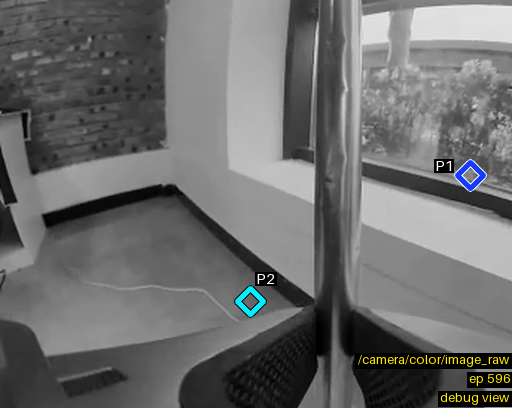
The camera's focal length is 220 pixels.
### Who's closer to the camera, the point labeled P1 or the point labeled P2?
point labeled P1

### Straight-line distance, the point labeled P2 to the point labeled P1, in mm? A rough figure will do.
798

